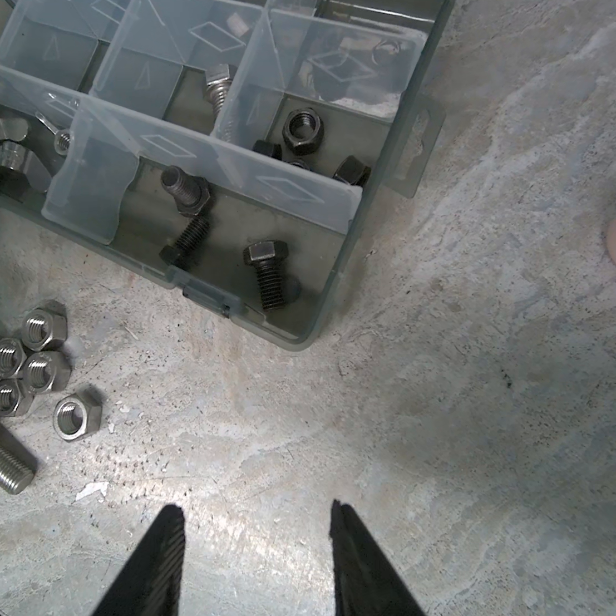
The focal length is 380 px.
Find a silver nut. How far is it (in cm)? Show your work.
Pixel: (47, 370)
Opposite edges: (23, 374), (70, 368)
Size in pixels = √((70 - 23)² + (374 - 368)²) = 47 px
Physical size ≈ 2.8 cm
Depth = focal length × physical size / size in pixels = 380 × 2.8 / 47 = 22.6 cm
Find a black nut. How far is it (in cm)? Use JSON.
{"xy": [351, 171], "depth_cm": 19.0}
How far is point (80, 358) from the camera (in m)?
0.24
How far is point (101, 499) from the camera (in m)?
0.22
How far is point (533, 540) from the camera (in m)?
0.17
